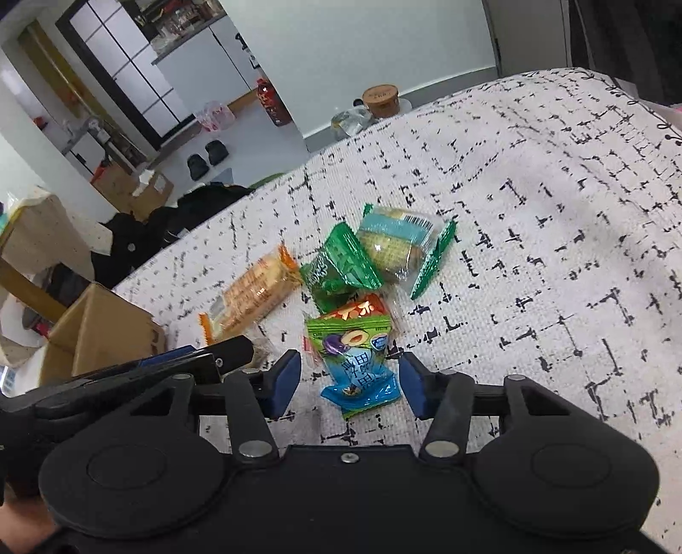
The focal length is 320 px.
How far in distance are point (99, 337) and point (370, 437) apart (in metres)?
0.227

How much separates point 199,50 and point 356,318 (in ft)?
7.876

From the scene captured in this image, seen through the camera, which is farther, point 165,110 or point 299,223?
point 165,110

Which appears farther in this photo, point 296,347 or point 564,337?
point 296,347

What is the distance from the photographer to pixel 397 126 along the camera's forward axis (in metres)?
0.298

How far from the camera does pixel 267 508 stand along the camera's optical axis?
0.041 m

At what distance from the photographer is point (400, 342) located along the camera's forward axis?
0.190m

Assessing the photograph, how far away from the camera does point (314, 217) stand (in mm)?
283

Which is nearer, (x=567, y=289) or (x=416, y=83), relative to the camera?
(x=567, y=289)

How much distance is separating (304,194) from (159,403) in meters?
0.257

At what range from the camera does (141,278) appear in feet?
1.225

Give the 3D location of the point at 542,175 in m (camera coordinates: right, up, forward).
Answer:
(0.131, 0.071, 0.179)

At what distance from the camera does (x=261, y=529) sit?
0.036 meters

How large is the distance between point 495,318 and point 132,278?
45.4 centimetres

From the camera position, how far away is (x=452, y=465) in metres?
0.052

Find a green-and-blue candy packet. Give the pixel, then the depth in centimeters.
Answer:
[358,367], 16.8 centimeters

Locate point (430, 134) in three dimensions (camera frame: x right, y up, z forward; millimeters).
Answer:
(74, 133, 262)

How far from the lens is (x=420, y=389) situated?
0.094 metres
